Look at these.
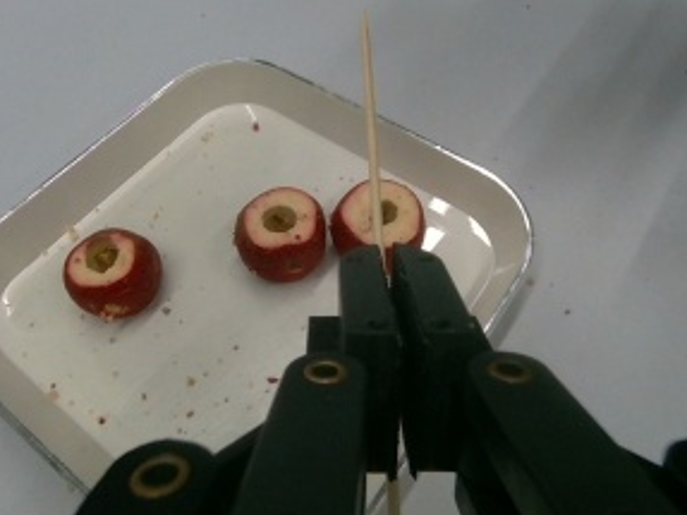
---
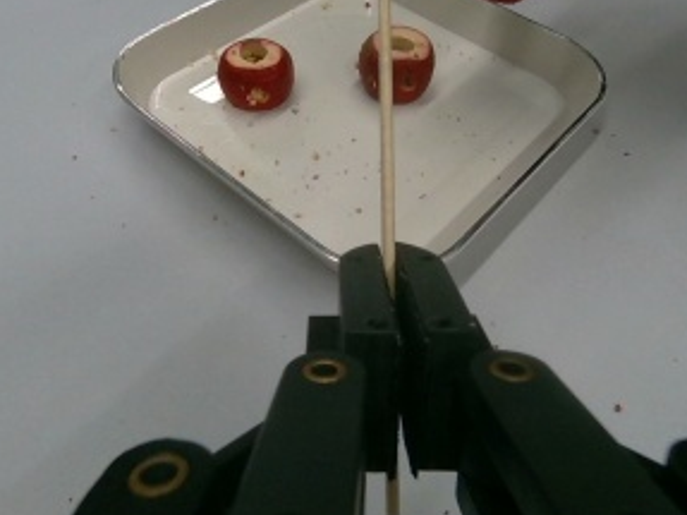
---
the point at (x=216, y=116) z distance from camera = 7.9 inches.
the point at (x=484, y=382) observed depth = 2.5 inches.
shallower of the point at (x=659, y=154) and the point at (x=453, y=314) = The point at (x=453, y=314).
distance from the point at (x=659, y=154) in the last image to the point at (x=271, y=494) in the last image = 8.5 inches.
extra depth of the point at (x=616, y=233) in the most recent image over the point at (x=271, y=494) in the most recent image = 5.3 inches.
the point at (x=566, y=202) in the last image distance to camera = 7.5 inches.
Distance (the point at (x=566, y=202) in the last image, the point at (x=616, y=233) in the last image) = 0.8 inches.
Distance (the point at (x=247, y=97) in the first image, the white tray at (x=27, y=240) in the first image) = 4.0 inches.
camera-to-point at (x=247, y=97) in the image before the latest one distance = 8.5 inches.
